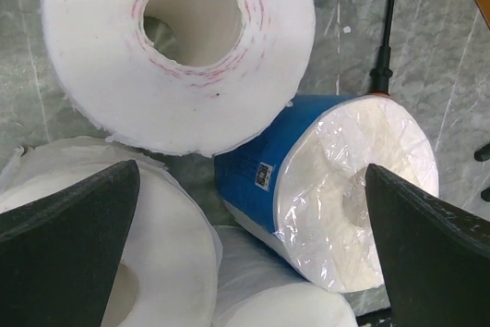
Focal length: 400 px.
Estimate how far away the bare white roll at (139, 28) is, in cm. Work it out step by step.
Real span ≈ 10.9 cm
Opposite edges: (43, 28), (314, 28)
Span in the image = 314 - 43 = 271 px
Distance = focal length × real span / span in the image = 400 × 10.9 / 271 = 16.1 cm
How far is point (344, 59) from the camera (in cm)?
33.2
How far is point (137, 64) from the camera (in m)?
0.150
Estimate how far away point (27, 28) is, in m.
0.231
